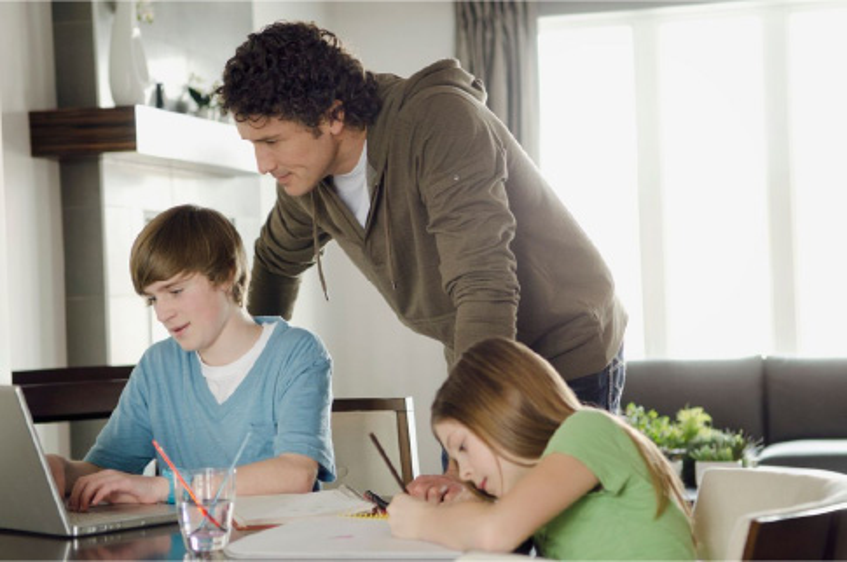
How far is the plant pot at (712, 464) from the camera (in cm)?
442.2
